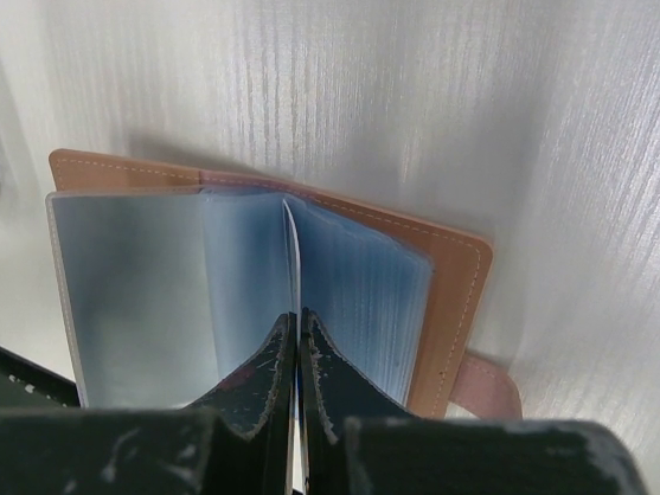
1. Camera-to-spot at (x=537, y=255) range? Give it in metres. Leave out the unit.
0.13
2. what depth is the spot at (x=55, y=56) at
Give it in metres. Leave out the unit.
0.18
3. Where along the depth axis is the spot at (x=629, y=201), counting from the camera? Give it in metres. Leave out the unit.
0.12
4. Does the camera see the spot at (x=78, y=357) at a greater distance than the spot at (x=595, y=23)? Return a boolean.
true
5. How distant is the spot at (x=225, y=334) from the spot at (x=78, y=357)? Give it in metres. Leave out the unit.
0.05
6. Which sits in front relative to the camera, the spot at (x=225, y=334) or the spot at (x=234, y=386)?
spot at (x=234, y=386)
